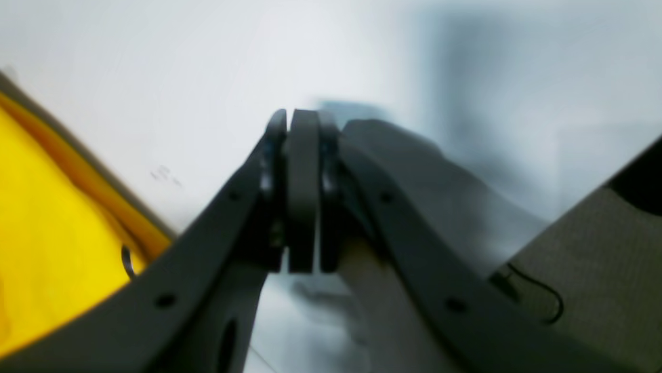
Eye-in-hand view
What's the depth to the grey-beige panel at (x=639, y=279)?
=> 76.1 cm.
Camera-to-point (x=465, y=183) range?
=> 13.2 cm.
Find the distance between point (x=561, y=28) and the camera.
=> 11.4 cm.
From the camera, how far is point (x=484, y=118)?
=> 12.6 cm.
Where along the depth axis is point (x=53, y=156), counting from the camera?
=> 16.8 cm.
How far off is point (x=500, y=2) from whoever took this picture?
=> 11.7 cm.
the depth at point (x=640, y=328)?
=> 78.0 cm.
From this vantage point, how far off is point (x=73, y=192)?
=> 16.4 cm.
